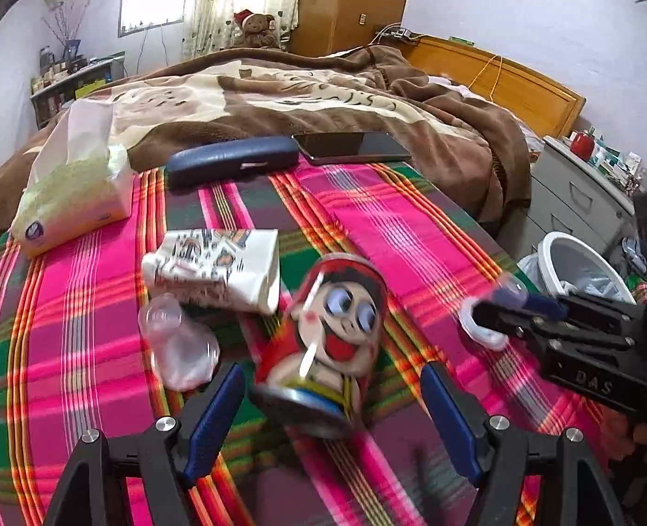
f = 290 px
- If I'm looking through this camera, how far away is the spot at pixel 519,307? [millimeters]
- 148 millimeters
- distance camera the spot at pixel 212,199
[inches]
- 10.2 inches
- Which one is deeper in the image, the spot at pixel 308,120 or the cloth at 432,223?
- the spot at pixel 308,120
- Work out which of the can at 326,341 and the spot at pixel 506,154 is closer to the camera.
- the can at 326,341
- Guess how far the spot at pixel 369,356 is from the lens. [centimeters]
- 12.2 centimeters
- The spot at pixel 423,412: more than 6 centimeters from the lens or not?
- yep
